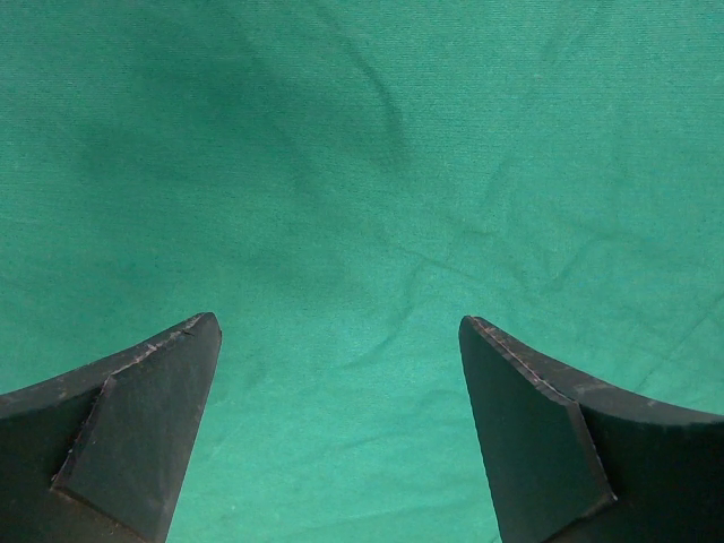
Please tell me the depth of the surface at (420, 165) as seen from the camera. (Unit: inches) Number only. 8.3
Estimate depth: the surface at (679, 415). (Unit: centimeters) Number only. 7.0
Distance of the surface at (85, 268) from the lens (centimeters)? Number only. 21.4
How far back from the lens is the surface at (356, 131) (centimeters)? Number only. 19.9
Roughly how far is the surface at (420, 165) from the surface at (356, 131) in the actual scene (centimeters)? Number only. 3.4
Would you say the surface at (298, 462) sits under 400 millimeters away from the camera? Yes
